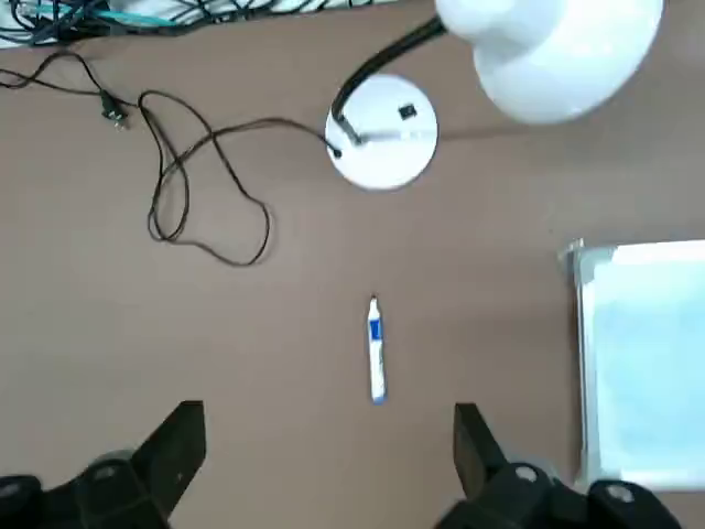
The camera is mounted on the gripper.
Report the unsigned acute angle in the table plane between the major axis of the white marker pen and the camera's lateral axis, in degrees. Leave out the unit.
86
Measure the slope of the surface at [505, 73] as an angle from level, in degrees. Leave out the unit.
72
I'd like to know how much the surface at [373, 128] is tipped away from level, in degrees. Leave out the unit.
4
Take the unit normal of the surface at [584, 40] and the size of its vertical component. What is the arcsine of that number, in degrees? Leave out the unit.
51
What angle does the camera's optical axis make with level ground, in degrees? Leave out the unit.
85
